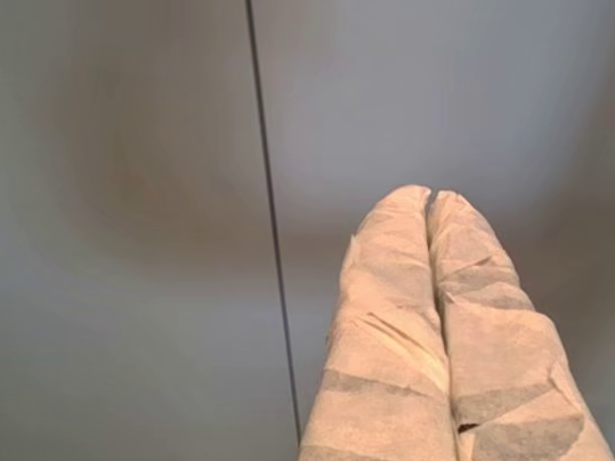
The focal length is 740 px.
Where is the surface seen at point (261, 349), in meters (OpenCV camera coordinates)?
(-0.052, 0.129, 0.820)

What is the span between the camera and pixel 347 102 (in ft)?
1.943

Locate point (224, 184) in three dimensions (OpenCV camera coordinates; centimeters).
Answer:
(-7.3, -4.0, 65.6)

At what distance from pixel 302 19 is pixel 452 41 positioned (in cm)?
11.0

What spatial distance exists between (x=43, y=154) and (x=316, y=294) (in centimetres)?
28.3

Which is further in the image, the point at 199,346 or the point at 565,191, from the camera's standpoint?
the point at 199,346

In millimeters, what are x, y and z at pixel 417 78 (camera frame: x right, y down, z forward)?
(82, -117, 573)

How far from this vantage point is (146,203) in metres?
0.676

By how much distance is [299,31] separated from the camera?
55.0cm

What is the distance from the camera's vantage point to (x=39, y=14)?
54.9 cm

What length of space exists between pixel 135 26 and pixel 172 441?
1.914 feet

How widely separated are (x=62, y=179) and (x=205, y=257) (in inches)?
5.77

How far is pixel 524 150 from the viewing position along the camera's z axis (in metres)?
0.612

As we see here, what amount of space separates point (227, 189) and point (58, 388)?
382 millimetres

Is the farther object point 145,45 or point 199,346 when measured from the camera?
point 199,346

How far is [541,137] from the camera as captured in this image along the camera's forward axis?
1.980 feet

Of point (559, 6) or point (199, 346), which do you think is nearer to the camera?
point (559, 6)

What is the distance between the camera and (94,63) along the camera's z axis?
57.6 centimetres

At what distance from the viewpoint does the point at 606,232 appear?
0.671 m

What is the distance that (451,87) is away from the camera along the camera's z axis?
57.6 centimetres

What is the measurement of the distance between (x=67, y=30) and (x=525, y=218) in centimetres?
40.5
